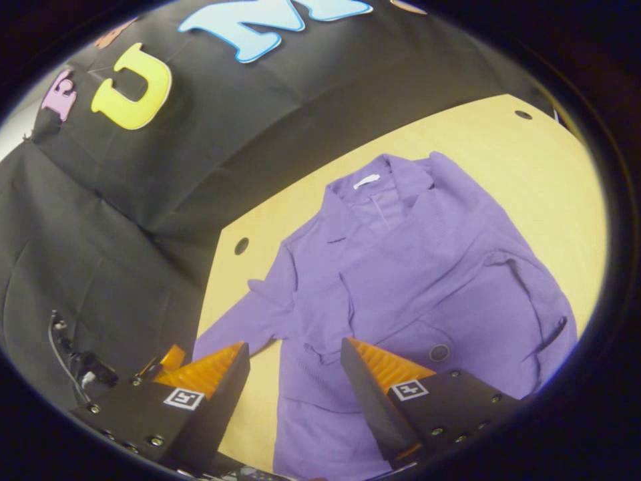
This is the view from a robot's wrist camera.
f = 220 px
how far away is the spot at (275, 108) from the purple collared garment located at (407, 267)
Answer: roughly 44.8 cm
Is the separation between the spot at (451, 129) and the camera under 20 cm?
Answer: no
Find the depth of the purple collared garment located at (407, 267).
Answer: roughly 23.1 cm
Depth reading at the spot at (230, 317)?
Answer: roughly 39.3 cm
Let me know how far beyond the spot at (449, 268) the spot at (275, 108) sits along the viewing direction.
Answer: roughly 19.1 cm
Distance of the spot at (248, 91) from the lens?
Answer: roughly 34.8 cm
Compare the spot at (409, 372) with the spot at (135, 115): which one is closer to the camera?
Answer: the spot at (409, 372)
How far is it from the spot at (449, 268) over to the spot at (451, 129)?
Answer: roughly 38.1 cm
